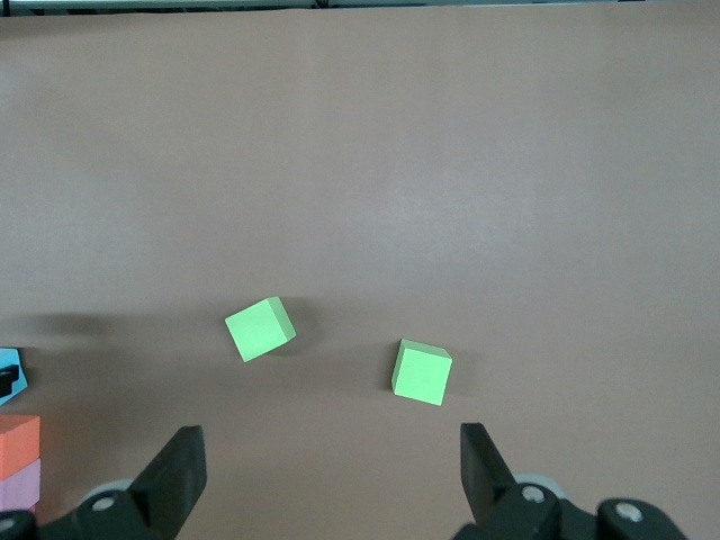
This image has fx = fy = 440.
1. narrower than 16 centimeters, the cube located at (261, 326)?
Yes.
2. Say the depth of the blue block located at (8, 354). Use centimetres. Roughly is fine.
58 centimeters, roughly.
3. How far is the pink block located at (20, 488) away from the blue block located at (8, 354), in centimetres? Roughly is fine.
I get 18 centimeters.
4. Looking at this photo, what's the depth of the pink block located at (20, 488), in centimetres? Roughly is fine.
Its depth is about 58 centimeters.
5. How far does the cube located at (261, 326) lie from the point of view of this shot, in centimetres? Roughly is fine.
Close to 53 centimeters.
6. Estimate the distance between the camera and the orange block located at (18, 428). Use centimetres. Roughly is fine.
58 centimeters from the camera.
